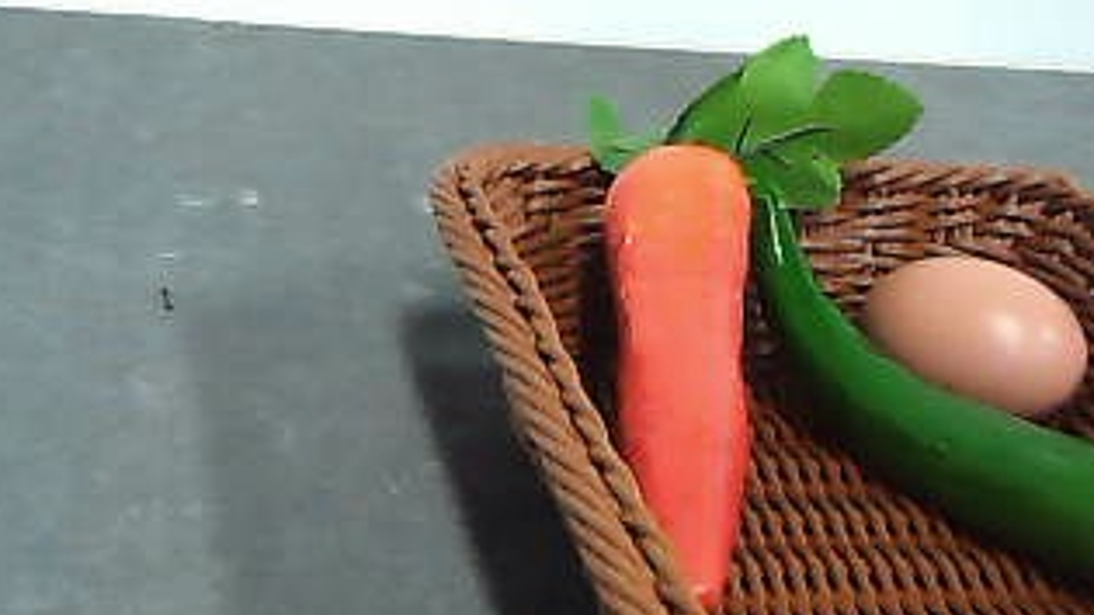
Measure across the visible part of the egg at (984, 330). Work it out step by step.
True size: about 5.8 cm
Opposite edges: (873, 290), (1086, 367)
Apparent size = sqrt((1086 - 873)^2 + (367 - 290)^2) = 226 px
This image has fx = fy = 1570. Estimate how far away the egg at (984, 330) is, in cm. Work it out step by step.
Distance = focal length * true size / apparent size = 1570 * 5.8 / 226 = 40.3 cm
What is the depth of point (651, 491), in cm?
33.5
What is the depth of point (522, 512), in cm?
40.0
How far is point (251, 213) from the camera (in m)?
0.544
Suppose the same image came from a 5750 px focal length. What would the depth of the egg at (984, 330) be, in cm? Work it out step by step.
Distance = focal length * true size / apparent size = 5750 * 5.8 / 226 = 147.6 cm
